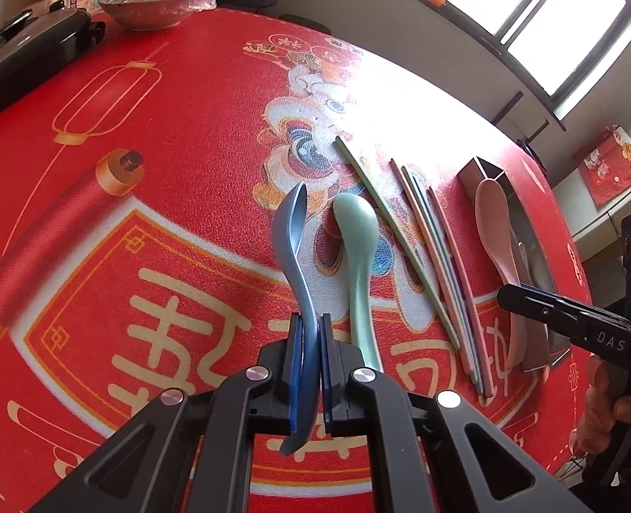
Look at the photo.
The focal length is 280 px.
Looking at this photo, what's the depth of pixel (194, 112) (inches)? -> 8.3
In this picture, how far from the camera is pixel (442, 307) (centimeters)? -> 20.8
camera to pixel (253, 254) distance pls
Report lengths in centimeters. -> 17.4
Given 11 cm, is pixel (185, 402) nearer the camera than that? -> Yes.
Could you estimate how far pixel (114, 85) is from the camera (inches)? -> 7.5
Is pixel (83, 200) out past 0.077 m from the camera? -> Yes.
